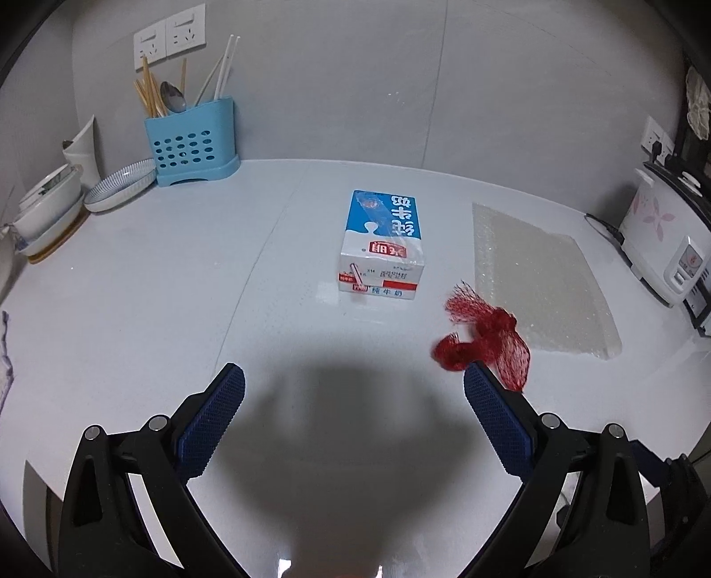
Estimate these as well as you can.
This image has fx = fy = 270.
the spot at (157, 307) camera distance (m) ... 0.20
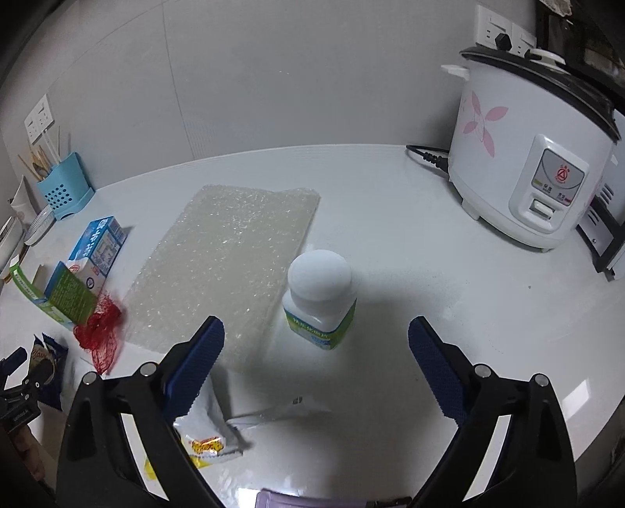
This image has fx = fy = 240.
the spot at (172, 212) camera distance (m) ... 0.29
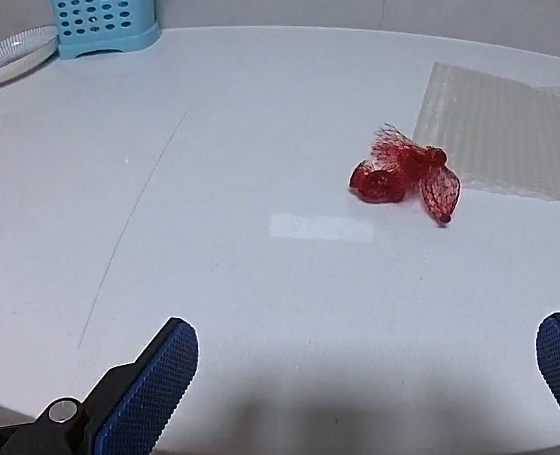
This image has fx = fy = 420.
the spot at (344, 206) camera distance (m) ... 0.28
